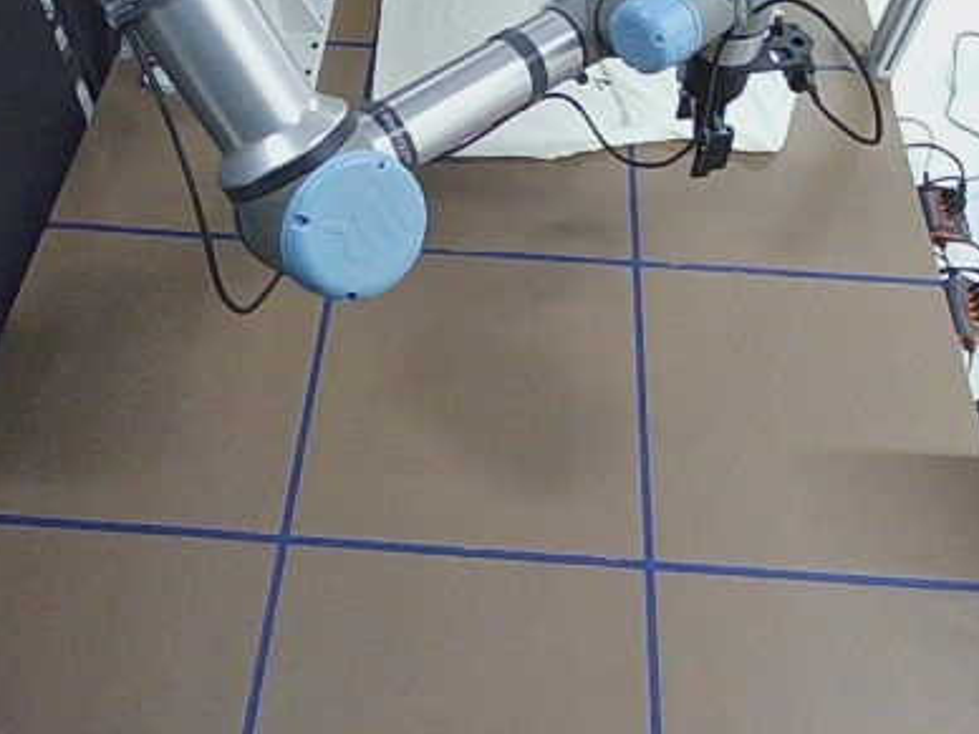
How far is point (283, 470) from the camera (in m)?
1.064
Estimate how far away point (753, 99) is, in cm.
141.3
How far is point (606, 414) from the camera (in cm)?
110.9
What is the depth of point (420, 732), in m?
0.910
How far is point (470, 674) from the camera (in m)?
0.937
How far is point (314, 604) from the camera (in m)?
0.979
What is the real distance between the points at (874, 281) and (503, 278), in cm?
48.5
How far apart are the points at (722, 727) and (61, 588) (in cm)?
69.2
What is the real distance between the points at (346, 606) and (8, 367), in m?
0.517
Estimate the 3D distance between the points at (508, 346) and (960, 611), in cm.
56.4
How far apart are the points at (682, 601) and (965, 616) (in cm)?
29.2
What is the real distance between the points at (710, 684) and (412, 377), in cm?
46.8
